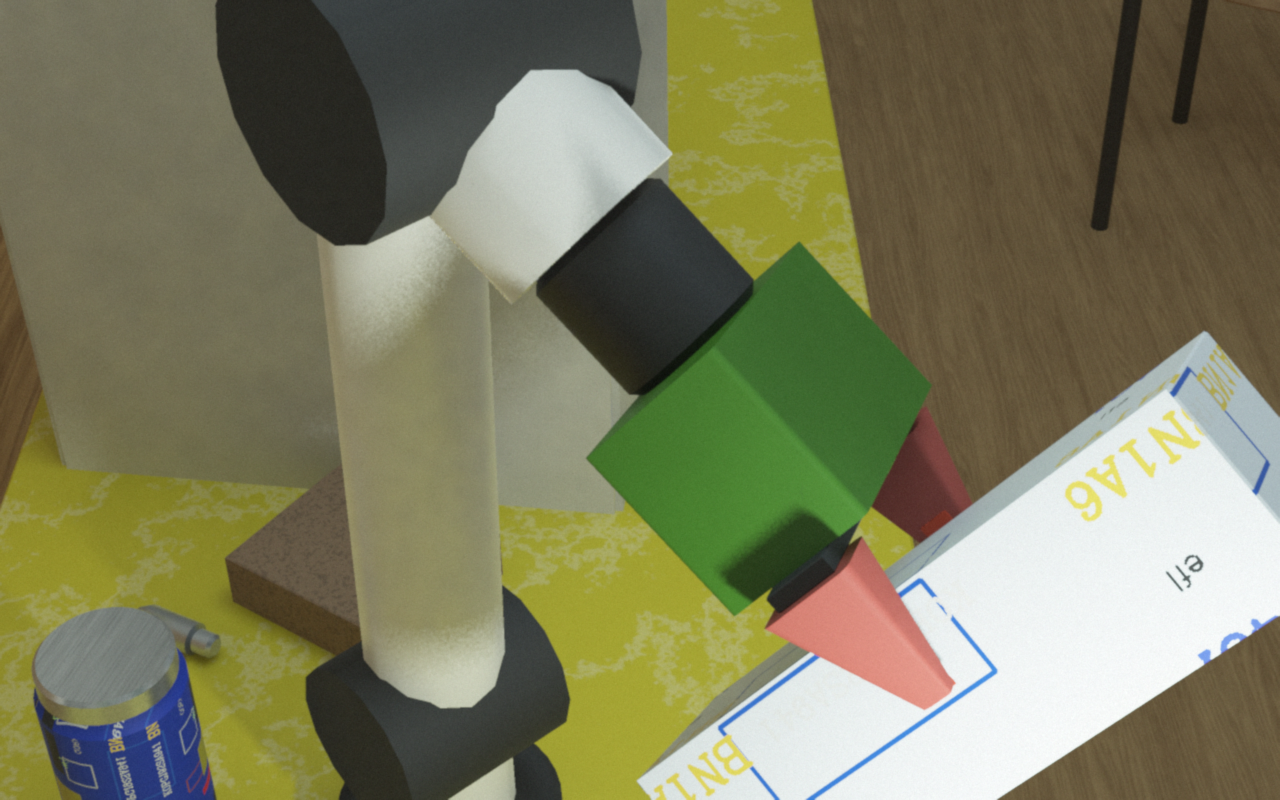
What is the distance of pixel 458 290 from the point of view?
75.6 centimetres

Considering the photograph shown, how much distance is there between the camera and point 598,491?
1.190 metres

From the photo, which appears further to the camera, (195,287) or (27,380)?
(27,380)

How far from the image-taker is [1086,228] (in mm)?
3143

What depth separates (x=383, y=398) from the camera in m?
0.779

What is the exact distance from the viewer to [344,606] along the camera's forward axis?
1.089 m

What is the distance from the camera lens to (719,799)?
0.612 metres

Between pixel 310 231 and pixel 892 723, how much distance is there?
610 mm

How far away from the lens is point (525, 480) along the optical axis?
119.3cm

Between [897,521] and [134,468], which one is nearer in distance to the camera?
[897,521]

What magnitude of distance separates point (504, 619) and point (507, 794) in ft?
0.317

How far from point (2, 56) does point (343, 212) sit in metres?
0.570

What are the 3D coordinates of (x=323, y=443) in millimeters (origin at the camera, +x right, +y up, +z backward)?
(-191, -26, -1198)

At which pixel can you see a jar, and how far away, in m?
(119, 710), 0.890 m

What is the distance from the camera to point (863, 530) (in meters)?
1.184

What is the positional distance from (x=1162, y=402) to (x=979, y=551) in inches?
2.66

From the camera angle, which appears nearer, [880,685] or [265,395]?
[880,685]

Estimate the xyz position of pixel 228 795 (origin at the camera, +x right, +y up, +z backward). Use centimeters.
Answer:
(-21.3, -20.5, -103.1)
